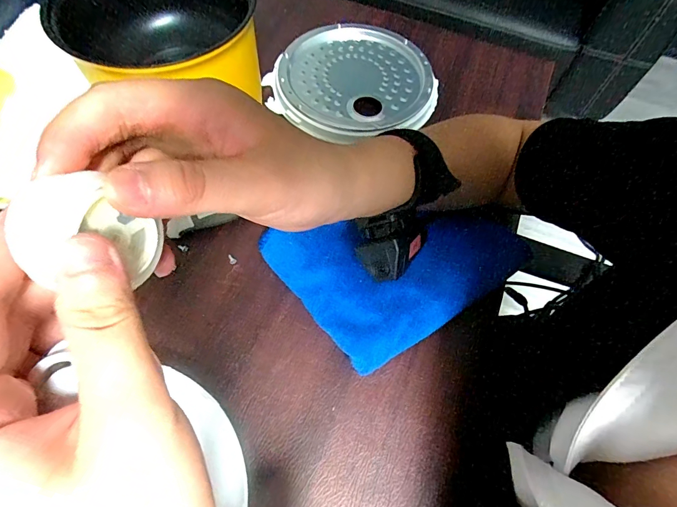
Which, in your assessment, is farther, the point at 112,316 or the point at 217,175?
the point at 217,175

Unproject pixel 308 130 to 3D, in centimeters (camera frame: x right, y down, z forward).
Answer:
(-3.5, -14.0, 42.6)

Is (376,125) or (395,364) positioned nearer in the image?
(395,364)

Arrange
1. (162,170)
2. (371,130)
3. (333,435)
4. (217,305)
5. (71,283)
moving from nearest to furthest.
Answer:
(71,283)
(162,170)
(333,435)
(217,305)
(371,130)

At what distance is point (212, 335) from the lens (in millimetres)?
323

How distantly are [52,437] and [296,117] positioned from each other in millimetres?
390

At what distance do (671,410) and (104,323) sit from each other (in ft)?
0.689

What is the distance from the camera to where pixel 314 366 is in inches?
12.42

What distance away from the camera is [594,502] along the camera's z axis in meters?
0.162

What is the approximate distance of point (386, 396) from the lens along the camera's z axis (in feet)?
1.011

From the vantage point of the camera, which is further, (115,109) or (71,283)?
(115,109)

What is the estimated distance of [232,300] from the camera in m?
0.338

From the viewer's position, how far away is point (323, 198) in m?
0.173

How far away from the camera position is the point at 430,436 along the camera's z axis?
0.297 meters

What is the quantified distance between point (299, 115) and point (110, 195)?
338 mm

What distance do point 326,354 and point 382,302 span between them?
67 millimetres

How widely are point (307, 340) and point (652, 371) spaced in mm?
233

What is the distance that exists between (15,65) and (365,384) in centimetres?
52.3

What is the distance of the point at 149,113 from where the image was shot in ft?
0.452

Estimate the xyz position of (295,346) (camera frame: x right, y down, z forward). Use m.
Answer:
(-0.037, 0.081, 0.322)

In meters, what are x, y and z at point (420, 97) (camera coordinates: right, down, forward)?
(0.098, -0.187, 0.446)

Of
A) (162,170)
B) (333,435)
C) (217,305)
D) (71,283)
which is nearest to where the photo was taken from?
(71,283)

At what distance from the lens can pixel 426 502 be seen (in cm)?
27.7
